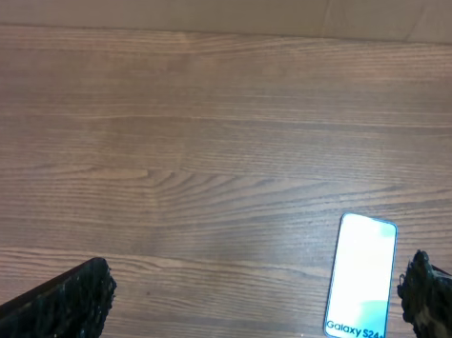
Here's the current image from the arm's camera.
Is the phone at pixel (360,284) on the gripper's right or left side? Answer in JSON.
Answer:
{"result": "right"}
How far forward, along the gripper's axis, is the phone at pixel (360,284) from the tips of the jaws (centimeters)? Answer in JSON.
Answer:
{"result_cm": 22.3}
